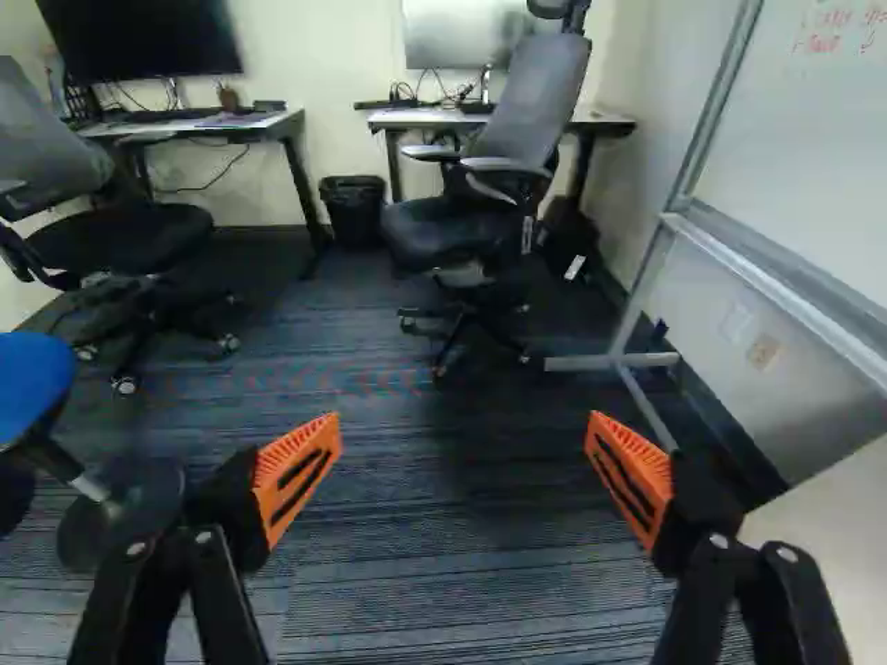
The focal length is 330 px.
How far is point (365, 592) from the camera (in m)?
0.806
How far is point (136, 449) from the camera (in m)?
1.075
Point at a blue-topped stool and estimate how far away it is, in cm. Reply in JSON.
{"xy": [130, 499], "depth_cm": 88.1}
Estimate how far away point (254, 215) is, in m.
2.216
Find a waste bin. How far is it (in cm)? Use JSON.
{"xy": [352, 197], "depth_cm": 195.2}
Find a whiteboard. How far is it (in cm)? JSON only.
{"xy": [796, 165], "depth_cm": 59.8}
